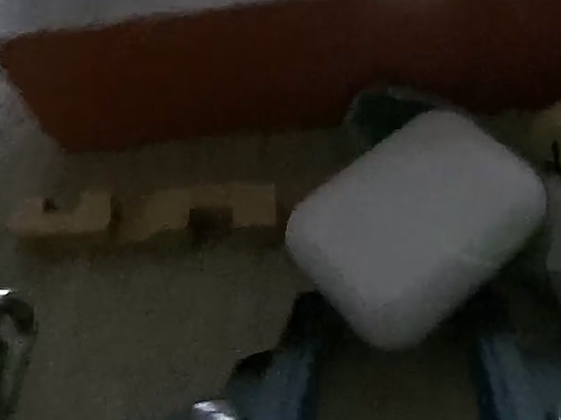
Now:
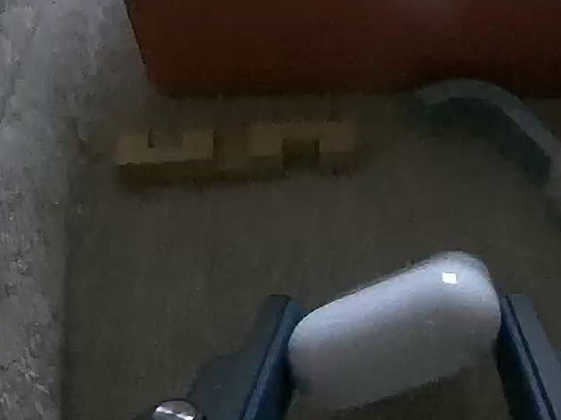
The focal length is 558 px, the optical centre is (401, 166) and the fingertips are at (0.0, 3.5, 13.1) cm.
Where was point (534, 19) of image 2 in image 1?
[498, 18]
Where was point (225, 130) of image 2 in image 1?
[126, 196]
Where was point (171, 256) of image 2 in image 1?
[85, 337]
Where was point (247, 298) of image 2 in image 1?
[174, 384]
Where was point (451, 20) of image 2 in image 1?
[389, 29]
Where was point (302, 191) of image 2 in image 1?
[219, 267]
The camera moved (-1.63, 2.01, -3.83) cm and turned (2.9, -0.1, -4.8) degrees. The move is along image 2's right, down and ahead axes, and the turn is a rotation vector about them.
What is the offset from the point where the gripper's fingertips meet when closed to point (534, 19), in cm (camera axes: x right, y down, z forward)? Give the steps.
In image 1: (498, 18)
Lens distortion: too large to triangulate
Depth ≈ 16.8 cm
Right of the camera ≈ 4.2 cm
Down from the camera ≈ -4.6 cm
Offset = (right, down, depth) - fingertips = (4.2, -4.6, 16.8) - (0.0, 3.5, 13.1) = (4.2, -8.1, 3.7) cm
Between the fingers? no
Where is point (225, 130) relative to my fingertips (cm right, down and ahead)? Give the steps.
In image 1: (126, 196)
Lens distortion: too large to triangulate
Depth ≈ 18.1 cm
Right of the camera ≈ -5.9 cm
Down from the camera ≈ -1.2 cm
Offset = (right, down, depth) - fingertips = (-5.9, -1.2, 18.1) - (0.0, 3.5, 13.1) = (-5.9, -4.7, 5.0) cm
Between the fingers? no
